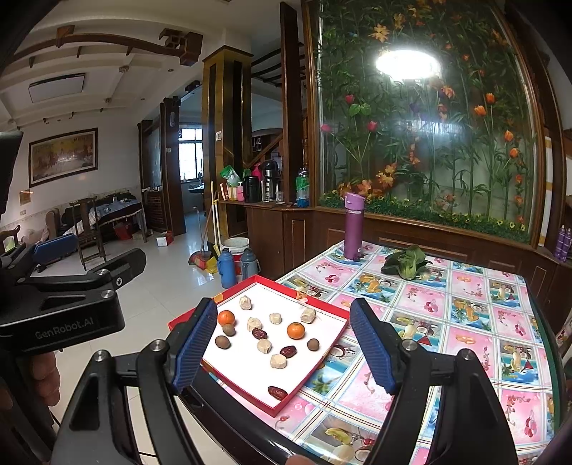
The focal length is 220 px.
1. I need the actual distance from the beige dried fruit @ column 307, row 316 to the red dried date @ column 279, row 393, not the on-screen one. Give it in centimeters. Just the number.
17.7
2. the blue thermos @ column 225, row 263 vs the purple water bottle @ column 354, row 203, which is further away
blue thermos
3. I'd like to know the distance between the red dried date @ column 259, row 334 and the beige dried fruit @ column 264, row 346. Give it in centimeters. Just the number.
2.9
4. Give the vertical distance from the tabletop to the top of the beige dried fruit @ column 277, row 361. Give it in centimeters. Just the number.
1.6
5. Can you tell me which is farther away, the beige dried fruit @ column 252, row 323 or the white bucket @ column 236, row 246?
white bucket
